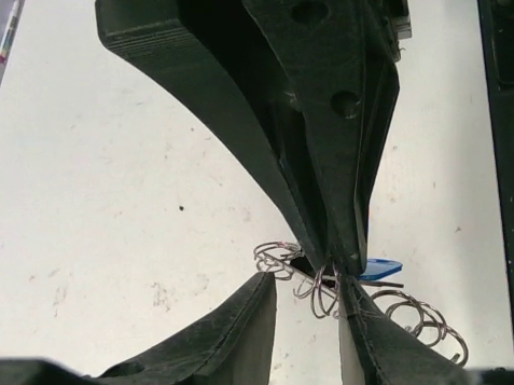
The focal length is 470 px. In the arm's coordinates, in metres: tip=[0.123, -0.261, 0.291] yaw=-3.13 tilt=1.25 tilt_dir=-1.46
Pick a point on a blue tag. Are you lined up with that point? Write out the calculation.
Blue tag: at (376, 273)
Spot straight below the gripper: (416, 357)
Error right in the picture ≈ 0.014 m, after correcting for the viewing angle (in raw pixels, the point is left of the landing spot)
Error up in the picture ≈ 0.014 m
Picture right, in the arm's axes = (cos(yaw), sin(yaw)) = (cos(-3.13), sin(-3.13)) = (-1.000, -0.012)
Picture up, in the arm's axes = (-sin(yaw), cos(yaw)) = (0.012, -1.000)
Move = error right × picture right + error up × picture up = 0.014 × (-1.000, -0.012) + 0.014 × (0.012, -1.000) = (-0.014, -0.014) m
New position = tip + move = (0.123, -0.261) + (-0.014, -0.014) = (0.109, -0.275) m
Distance to move = √((-0.014)² + (-0.014)²) = 0.01980 m
Lined up (within 0.02 m)? 0.01980 < 0.02, so yes
